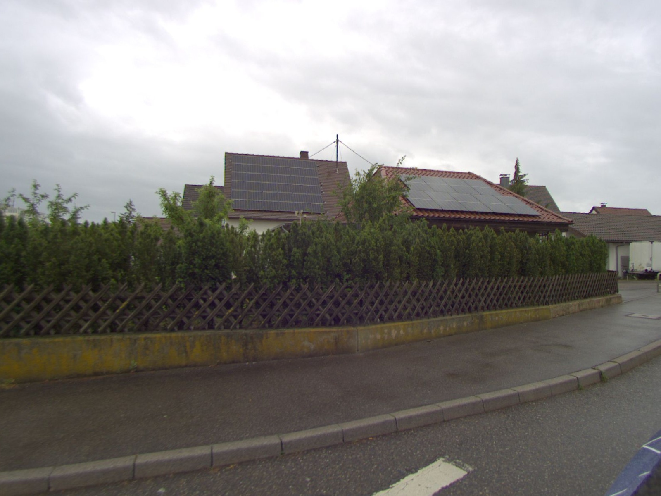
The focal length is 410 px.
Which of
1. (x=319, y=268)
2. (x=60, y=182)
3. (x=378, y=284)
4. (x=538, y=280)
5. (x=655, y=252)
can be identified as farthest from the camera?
(x=655, y=252)

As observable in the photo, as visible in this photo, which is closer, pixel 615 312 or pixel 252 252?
pixel 252 252

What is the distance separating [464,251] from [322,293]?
3.24 metres

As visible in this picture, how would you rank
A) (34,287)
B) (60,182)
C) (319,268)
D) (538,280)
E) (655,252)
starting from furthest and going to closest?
(655,252) > (60,182) > (538,280) > (319,268) > (34,287)

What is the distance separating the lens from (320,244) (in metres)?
5.72

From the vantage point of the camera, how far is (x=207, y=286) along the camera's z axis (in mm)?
5073

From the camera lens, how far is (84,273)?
4.67 m

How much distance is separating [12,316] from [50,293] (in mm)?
441

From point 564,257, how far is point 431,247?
4645mm

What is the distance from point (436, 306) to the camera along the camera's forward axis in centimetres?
651

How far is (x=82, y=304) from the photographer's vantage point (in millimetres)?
4700

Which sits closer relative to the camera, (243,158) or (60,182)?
(60,182)

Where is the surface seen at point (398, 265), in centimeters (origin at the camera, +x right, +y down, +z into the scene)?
(114, 29, 689)

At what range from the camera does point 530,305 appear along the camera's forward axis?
321 inches

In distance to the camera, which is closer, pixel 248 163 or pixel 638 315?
pixel 638 315

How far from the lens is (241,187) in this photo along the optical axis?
27953mm

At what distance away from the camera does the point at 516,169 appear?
40.9 meters

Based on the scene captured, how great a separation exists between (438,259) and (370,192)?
138 inches

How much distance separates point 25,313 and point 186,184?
47.8 metres

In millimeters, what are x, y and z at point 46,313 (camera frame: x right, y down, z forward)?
(-3150, 704, 4523)

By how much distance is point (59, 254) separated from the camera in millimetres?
4710

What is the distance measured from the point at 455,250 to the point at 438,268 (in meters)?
0.67

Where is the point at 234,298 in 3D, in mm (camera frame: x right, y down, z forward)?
(-1265, 644, 5413)
